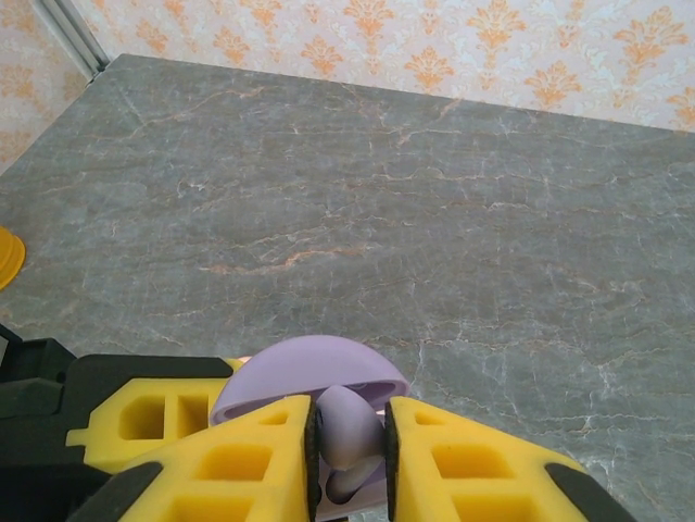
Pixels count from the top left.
I'd like to know the distance between the open lid near (x=310, y=375) and the lilac earbud near (x=350, y=419).
Answer: 0.013 metres.
Work out how far the spot at (x=501, y=419) is from the spot at (x=586, y=132).
A) 0.179 metres
B) 0.339 metres
Answer: B
Need depth of the lilac earbud near (x=350, y=419) from the camera.
A) 0.012 metres
B) 0.023 metres
C) 0.045 metres
D) 0.089 metres
Answer: D
How much more distant than the open lid near (x=310, y=375) is the spot at (x=194, y=147)?
A) 0.453 metres
B) 0.667 metres
Answer: A
Judging from the image, how far is the spot at (x=550, y=58) from the spot at (x=133, y=224)?
A) 1.820 metres
B) 0.955 metres
C) 0.263 metres
D) 0.501 metres
Answer: D
Compute the norm of the vector from the spot at (x=531, y=113) to the spot at (x=194, y=147).
A) 0.712 metres
B) 1.202 metres
C) 0.250 metres
D) 0.422 metres
Answer: D
When you look at this photo, can you tell me which of the two, the spot at (x=586, y=132) or the spot at (x=68, y=362), is positioned farther away from the camera that took it?
A) the spot at (x=68, y=362)
B) the spot at (x=586, y=132)
Answer: B
How far from the camera would you say the spot at (x=531, y=113) is?
A) 0.503 metres
B) 1.079 metres
Answer: A
